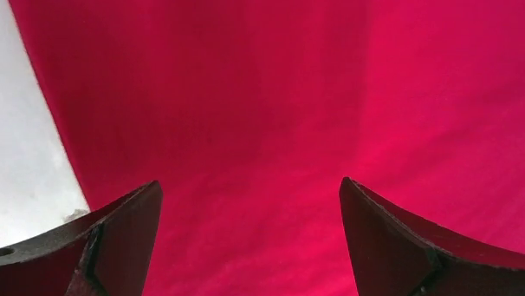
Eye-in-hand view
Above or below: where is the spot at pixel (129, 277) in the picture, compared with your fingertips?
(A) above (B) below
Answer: (B) below
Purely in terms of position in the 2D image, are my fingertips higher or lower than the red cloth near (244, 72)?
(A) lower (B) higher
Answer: (A) lower
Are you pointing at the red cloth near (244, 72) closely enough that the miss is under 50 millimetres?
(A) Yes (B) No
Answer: (A) Yes
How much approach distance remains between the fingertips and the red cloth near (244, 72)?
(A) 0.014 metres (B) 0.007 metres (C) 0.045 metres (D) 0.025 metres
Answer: (C) 0.045 metres
